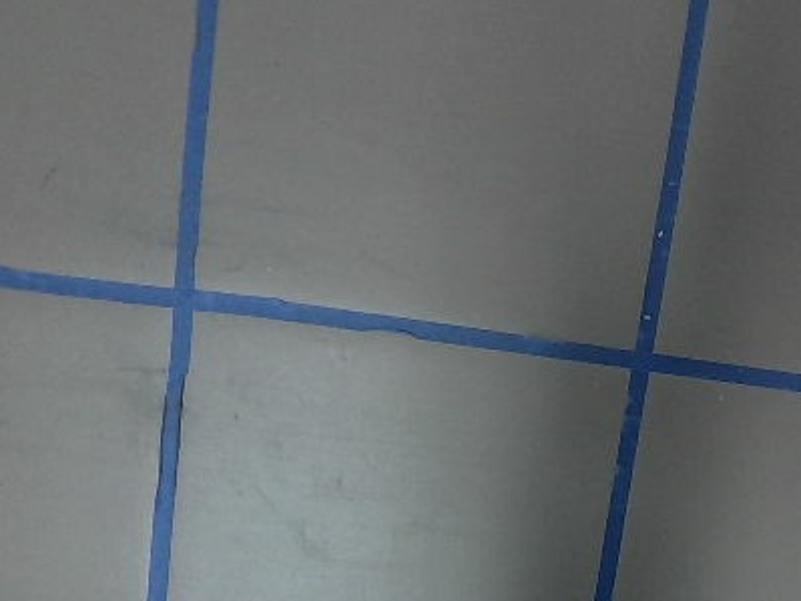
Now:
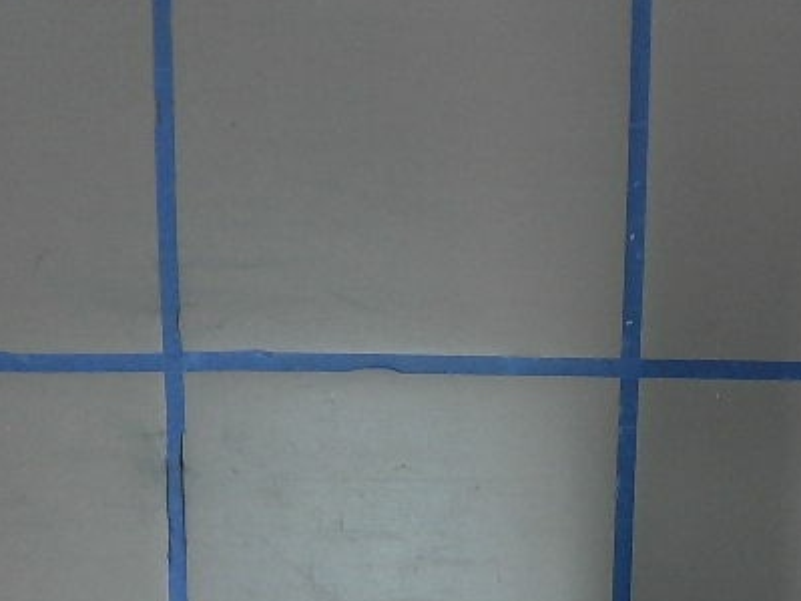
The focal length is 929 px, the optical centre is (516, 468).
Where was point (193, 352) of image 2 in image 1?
[207, 292]
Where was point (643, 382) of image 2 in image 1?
[652, 376]
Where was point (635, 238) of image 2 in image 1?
[663, 235]
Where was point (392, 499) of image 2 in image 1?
[394, 463]
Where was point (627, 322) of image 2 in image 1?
[645, 316]
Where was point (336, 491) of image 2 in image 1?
[338, 449]
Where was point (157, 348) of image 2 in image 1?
[169, 283]
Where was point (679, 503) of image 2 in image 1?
[672, 496]
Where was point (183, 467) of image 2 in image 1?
[182, 407]
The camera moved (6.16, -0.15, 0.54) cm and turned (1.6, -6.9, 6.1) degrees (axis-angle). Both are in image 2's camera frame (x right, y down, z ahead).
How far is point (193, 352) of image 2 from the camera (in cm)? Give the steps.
Same point in image 1: (207, 292)
Lens distortion: small
Without the rotation = (207, 292) rotated by (-1.6, 6.9, -6.1) degrees = (313, 351)
Disparity in x = 313 - 193 = 120 px
Pixels from centre = 313 - 516 = -203 px
Depth = (focal length * move right - pixels from centre * move ahead) / disparity = (929 * 6.16 - (-203) * 0.54) / 120 = (5722.64 - (-109.62)) / 120 = 5832.26 / 120 = 48.6 cm
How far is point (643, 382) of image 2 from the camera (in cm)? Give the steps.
Same point in image 1: (652, 376)
Lens distortion: small
Without the rotation = (652, 376) rotated by (-1.6, 6.9, -6.1) degrees = (759, 380)
Disparity in x = 759 - 643 = 116 px
Pixels from centre = 759 - 516 = 243 px
Depth = (focal length * move right - pixels from centre * move ahead) / disparity = (929 * 6.16 - 243 * 0.54) / 116 = (5722.64 - 131.22) / 116 = 5591.42 / 116 = 48.2 cm
